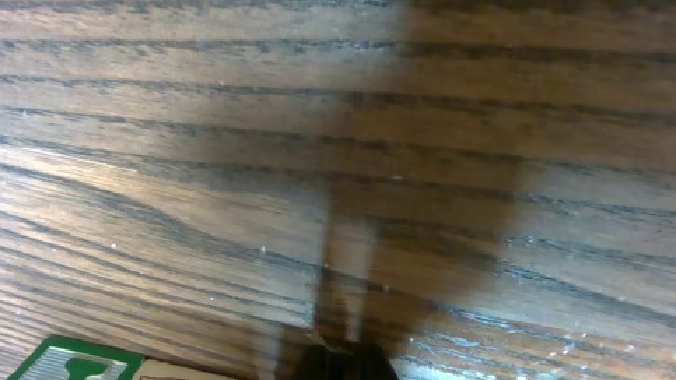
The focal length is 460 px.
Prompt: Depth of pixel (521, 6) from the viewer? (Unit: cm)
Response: 6

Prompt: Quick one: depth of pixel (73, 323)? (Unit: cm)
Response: 11

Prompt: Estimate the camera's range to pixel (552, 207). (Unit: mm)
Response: 68

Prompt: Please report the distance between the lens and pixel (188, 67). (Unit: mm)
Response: 71

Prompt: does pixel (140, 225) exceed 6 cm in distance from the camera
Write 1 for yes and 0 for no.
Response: 1

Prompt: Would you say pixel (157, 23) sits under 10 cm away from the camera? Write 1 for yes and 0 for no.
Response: 1

